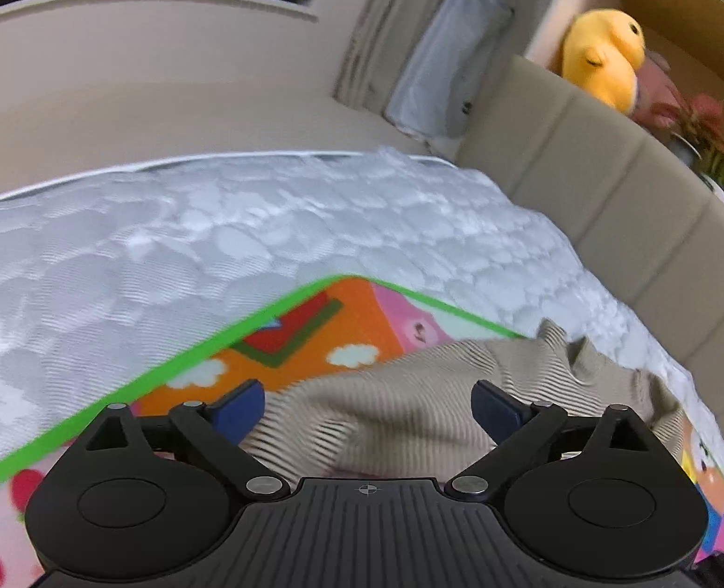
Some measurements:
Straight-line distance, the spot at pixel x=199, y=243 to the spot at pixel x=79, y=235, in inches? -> 4.6 inches
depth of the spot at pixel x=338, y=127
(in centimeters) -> 103.9 centimeters
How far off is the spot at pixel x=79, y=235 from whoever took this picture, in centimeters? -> 22.7 centimeters
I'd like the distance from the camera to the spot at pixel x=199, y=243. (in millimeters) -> 276 millimeters
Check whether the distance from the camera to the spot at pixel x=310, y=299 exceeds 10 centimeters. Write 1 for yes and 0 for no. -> 1
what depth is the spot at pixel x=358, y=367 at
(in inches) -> 9.3 inches
